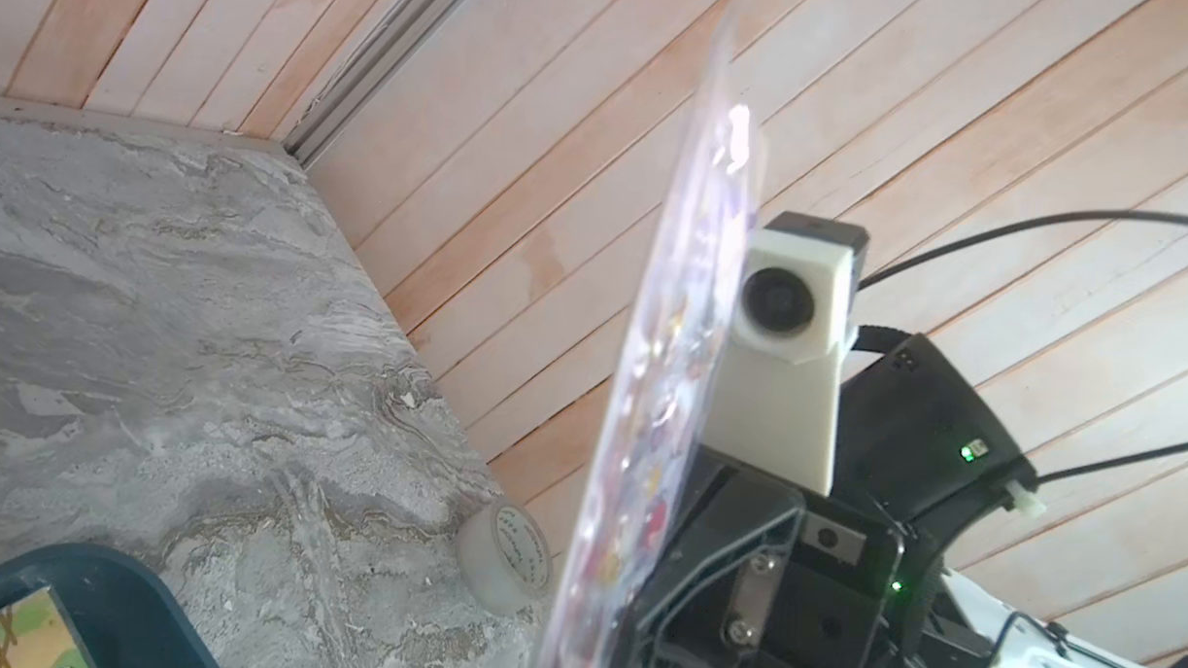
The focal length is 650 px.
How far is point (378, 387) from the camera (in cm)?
66.6
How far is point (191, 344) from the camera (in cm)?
50.4
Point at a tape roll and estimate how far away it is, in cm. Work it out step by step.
Pixel: (505, 553)
Opposite edges: (465, 583), (544, 537)
Size in the image = √((544 − 465)² + (583 − 537)²) = 91 px
Actual size ≈ 9.2 cm
Depth = focal length × actual size / size in the image = 650 × 9.2 / 91 = 65.7 cm
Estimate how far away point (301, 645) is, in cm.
44.1
